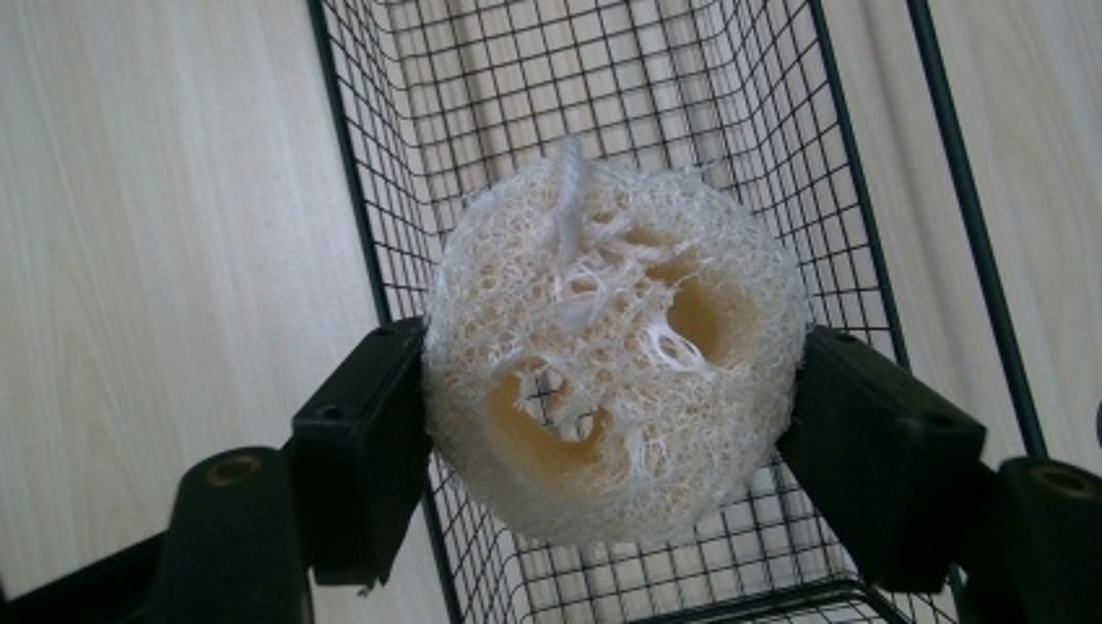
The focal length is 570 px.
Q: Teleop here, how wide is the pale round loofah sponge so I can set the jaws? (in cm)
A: 5.1
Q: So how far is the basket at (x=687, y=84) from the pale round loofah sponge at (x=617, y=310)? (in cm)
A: 20.5
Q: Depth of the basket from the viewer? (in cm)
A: 24.2
